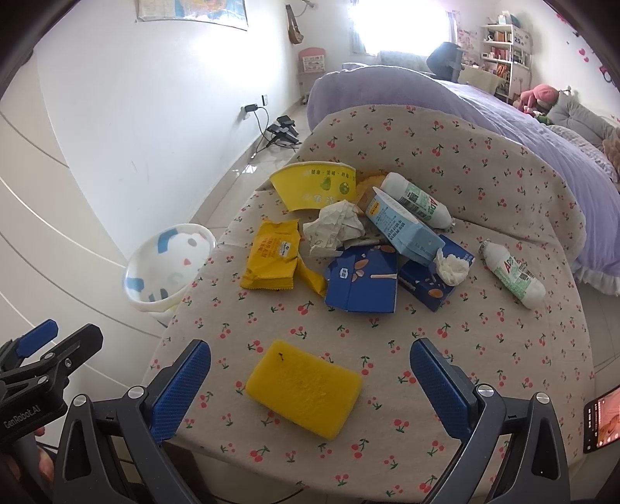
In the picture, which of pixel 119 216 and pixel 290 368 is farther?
pixel 119 216

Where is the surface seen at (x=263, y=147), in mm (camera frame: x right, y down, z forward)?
(-317, -819, 1396)

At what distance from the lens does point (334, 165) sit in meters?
0.302

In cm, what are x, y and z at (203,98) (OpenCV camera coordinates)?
(-46.5, -74.5, 74.3)

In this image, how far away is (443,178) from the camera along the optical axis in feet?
0.910

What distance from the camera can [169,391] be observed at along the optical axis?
0.067 meters

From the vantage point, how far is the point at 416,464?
0.139 meters

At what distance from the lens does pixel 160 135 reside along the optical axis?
0.580m

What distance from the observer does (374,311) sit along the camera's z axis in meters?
0.219

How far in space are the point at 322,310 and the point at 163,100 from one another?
864 mm

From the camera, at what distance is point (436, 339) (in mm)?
213

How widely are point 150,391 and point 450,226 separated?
355 mm

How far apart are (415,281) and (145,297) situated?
449 mm

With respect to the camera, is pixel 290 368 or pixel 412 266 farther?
pixel 412 266

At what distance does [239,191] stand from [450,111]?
991 mm

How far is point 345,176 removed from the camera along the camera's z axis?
30.7cm

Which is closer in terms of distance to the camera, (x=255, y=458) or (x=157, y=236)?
(x=255, y=458)

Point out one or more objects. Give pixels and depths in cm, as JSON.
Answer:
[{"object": "small white wad", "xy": [452, 266], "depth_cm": 21.6}, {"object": "light blue carton", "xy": [403, 229], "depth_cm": 22.1}, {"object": "yellow sponge", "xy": [304, 388], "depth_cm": 17.1}, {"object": "flattened yellow paper cup", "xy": [316, 188], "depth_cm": 31.2}, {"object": "white bottle", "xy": [419, 198], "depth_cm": 27.6}, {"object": "yellow wrapper", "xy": [273, 256], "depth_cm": 28.5}]
